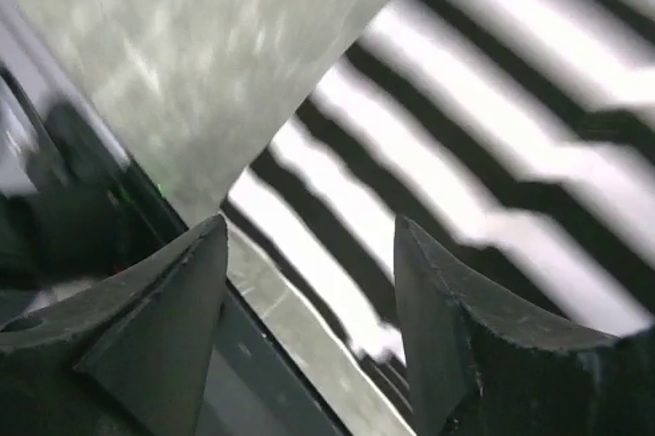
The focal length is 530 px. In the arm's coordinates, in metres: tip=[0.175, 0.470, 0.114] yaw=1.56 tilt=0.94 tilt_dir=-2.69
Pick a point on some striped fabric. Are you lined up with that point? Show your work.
Striped fabric: pixel (536, 102)
Going straight down, the gripper lands at: (439, 193)
Gap right in the image ≈ 0.042 m
Gap up in the image ≈ 0.040 m
Image right, in the arm's axes = (cos(yaw), sin(yaw)) = (cos(1.56), sin(1.56)) = (0.011, 1.000)
Image up, in the arm's axes = (-sin(yaw), cos(yaw)) = (-1.000, 0.011)
Move = gap right · image right + gap up · image up = 0.042 · (0.011, 1.000) + 0.040 · (-1.000, 0.011) = (-0.040, 0.042) m
Goal = tip + move = (0.175, 0.470) + (-0.040, 0.042) = (0.135, 0.512) m
Distance to move = √((-0.040)² + 0.042²) = 0.058 m
Lined up (within 0.02 m)? 0.058 ≥ 0.02, so no
